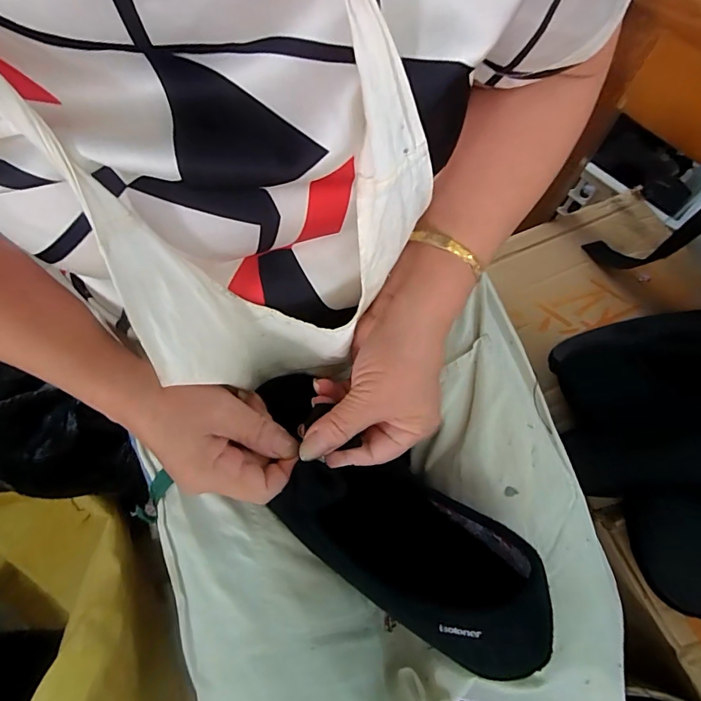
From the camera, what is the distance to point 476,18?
0.520 feet

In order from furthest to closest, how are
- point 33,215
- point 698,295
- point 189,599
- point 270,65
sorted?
point 698,295 > point 189,599 > point 33,215 > point 270,65

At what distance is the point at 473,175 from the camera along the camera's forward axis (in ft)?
0.906

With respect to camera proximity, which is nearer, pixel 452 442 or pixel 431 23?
pixel 431 23

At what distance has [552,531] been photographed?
314mm

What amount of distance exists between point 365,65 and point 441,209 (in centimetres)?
13.3

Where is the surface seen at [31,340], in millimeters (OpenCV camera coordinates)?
(-205, -6, 282)

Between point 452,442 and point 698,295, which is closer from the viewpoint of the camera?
point 452,442

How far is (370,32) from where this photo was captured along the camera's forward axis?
15.0 cm

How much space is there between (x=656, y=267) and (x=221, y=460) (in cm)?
59.3

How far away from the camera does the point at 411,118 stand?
17.9 cm

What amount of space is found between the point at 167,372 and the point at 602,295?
541 mm

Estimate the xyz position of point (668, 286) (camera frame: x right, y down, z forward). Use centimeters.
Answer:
(40.0, -7.9, 55.8)

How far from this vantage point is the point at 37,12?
0.135 meters

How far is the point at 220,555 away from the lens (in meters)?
0.317

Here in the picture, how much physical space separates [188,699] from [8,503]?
38.1 centimetres

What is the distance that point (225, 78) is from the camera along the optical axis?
17.8 cm

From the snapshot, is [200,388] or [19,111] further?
[200,388]

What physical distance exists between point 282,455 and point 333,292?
0.116 meters

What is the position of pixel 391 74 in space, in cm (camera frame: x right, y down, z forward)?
(1.5, -9.8, 16.1)

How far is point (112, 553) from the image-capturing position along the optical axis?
1.612ft

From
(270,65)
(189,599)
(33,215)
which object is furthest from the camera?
(189,599)

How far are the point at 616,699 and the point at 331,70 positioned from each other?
40.7 cm
